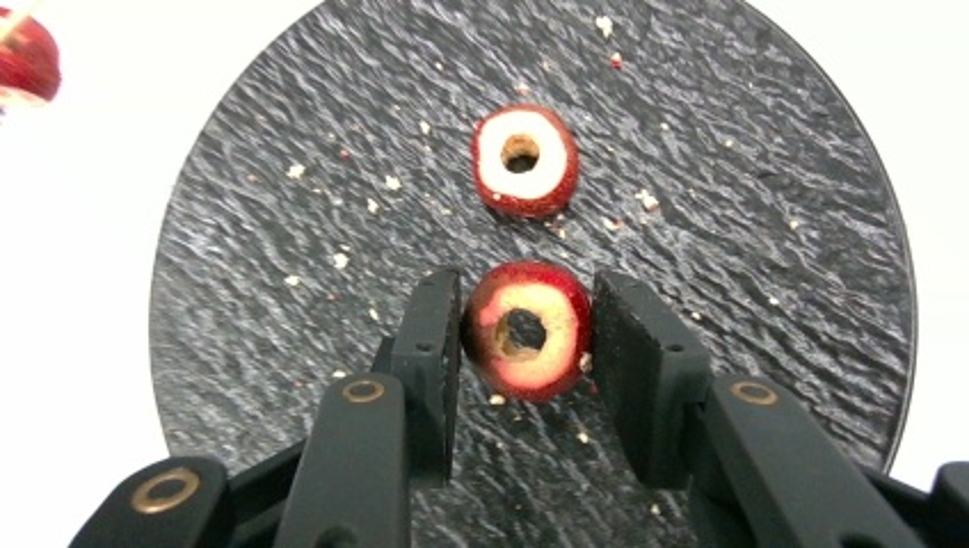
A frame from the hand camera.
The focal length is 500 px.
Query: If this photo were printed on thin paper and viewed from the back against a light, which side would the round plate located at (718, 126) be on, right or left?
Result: left
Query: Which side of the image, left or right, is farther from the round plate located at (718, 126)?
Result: left
